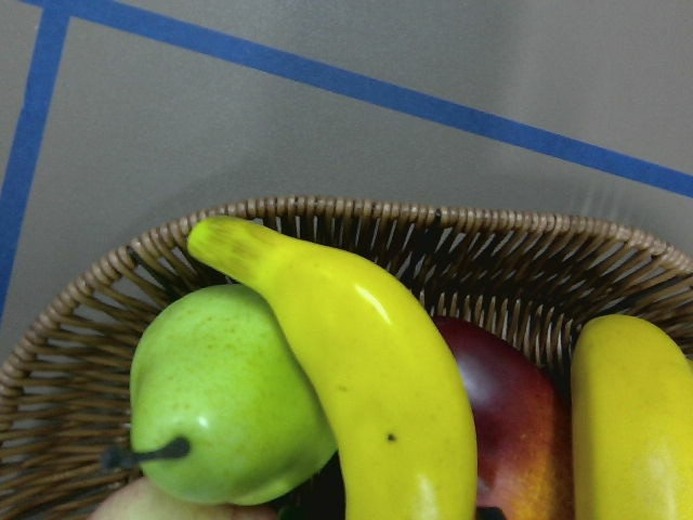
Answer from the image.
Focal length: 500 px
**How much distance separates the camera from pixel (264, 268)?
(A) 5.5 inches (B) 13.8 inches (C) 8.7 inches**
(A)

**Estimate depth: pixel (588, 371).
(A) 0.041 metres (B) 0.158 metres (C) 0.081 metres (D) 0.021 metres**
(B)

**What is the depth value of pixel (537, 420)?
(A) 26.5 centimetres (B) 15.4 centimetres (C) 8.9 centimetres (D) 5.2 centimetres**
(B)

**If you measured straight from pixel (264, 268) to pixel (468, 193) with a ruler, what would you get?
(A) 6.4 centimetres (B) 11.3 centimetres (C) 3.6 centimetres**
(B)

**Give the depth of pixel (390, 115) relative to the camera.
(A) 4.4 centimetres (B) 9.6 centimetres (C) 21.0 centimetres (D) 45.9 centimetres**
(C)

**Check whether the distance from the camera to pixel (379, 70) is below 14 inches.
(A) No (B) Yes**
(B)

